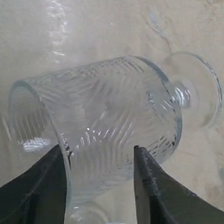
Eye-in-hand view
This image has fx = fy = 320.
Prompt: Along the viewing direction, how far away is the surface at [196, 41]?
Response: 24.9 cm from the camera.

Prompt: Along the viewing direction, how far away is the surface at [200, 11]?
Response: 24.8 cm from the camera.

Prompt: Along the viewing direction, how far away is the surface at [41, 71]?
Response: 19.5 cm from the camera.

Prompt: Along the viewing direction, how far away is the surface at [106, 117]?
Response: 20.3 cm from the camera.

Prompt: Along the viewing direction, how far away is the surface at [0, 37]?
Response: 18.1 cm from the camera.

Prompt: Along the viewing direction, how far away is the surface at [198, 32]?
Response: 24.9 cm from the camera.

